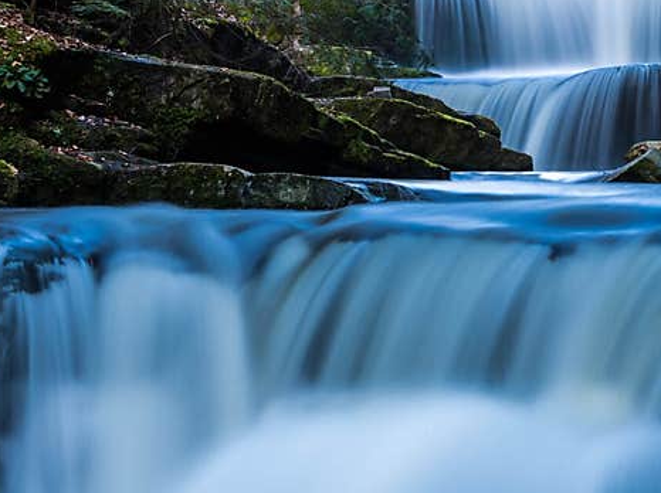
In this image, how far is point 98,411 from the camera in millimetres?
4511

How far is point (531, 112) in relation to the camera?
11.2 metres

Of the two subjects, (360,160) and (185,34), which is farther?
(185,34)

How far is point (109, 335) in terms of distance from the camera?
4793 millimetres

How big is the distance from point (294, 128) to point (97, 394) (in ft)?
11.5

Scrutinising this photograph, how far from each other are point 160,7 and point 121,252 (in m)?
4.34

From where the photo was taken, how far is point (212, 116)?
24.2ft

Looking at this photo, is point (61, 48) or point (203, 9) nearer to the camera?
point (61, 48)

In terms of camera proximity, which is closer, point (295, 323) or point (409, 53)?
point (295, 323)

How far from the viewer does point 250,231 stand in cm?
554

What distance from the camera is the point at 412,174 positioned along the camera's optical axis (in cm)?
811

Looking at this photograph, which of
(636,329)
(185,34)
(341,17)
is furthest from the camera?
(341,17)

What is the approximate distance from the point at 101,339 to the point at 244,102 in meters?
3.03

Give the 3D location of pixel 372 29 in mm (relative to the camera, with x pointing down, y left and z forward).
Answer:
(-2973, -562, 13642)

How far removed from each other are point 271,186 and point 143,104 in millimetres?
1690

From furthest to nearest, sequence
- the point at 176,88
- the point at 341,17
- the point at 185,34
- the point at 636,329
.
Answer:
the point at 341,17 → the point at 185,34 → the point at 176,88 → the point at 636,329

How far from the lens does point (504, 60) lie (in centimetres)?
1459

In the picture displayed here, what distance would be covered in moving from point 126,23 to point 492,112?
452 centimetres

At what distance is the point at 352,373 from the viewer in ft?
15.6

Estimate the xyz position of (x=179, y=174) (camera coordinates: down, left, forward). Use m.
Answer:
(-0.45, 0.93, 6.37)

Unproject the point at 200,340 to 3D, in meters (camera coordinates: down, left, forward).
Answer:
(0.43, 0.60, 4.86)

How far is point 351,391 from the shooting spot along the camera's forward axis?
4.67 m

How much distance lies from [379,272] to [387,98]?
4.33 meters
